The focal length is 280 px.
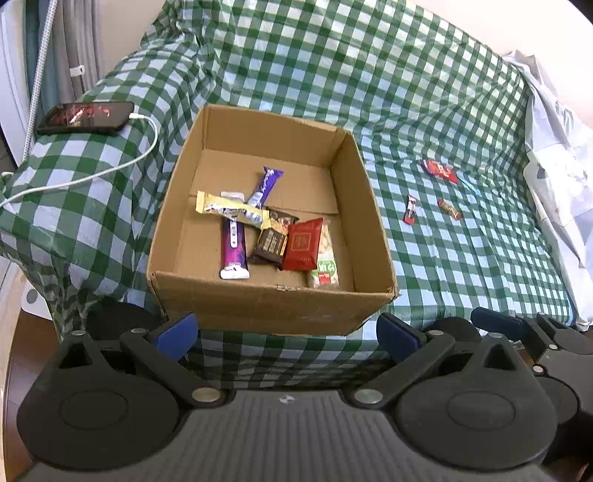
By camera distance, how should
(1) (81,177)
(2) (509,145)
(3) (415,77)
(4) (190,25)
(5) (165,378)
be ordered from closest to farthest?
(5) (165,378), (1) (81,177), (4) (190,25), (3) (415,77), (2) (509,145)

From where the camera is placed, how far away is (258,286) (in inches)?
10.64

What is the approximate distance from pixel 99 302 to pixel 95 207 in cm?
13.1

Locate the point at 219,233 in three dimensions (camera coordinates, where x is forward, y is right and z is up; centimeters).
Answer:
(41.6, -10.6, 2.2)

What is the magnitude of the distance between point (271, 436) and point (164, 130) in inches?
20.85

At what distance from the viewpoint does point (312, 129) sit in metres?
0.489

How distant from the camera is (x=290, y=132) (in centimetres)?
49.5

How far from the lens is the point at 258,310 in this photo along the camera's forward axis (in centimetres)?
31.5

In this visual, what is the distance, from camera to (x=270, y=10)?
0.528 m

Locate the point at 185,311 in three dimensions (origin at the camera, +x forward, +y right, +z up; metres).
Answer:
(0.310, -0.124, -0.076)

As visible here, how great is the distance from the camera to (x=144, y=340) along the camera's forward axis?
0.277 feet

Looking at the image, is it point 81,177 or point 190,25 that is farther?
point 190,25

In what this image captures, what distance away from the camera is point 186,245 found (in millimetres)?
389

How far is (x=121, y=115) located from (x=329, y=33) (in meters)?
0.586

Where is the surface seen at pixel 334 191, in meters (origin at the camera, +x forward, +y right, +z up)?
(0.534, 0.092, 0.112)

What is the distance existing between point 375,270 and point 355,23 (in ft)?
2.225

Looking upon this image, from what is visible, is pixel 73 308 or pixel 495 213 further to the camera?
pixel 495 213

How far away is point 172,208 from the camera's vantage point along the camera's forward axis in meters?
0.341

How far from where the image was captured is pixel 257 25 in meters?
0.555

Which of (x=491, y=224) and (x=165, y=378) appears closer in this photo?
(x=165, y=378)

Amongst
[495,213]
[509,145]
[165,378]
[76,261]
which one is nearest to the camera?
[165,378]

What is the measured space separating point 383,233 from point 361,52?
592 millimetres

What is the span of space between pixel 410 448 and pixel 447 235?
66.1 cm
